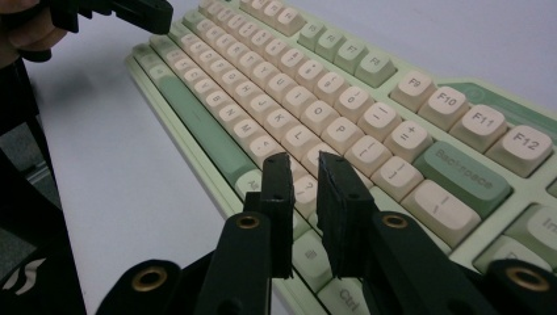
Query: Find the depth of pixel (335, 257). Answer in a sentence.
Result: Seen from the camera, pixel (335, 257) lies at a depth of 8.0 centimetres.
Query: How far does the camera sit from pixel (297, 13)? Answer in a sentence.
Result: Pixel (297, 13) appears at a camera distance of 21.5 centimetres.
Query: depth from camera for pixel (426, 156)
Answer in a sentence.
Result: Looking through the camera, pixel (426, 156) is about 13.3 centimetres away.
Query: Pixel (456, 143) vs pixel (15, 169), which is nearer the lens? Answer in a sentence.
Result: Of pixel (456, 143) and pixel (15, 169), the shallower in depth is pixel (456, 143).
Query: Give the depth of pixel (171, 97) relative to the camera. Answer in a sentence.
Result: The range from the camera to pixel (171, 97) is 21.0 centimetres.
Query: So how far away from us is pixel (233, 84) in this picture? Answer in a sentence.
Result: Pixel (233, 84) sits 20.0 centimetres from the camera.
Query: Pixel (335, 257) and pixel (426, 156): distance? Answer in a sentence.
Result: The vector from pixel (335, 257) to pixel (426, 156) has a length of 8.0 centimetres.
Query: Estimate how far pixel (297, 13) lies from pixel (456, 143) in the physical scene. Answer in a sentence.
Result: The actual distance between pixel (456, 143) and pixel (297, 13) is close to 14.7 centimetres.
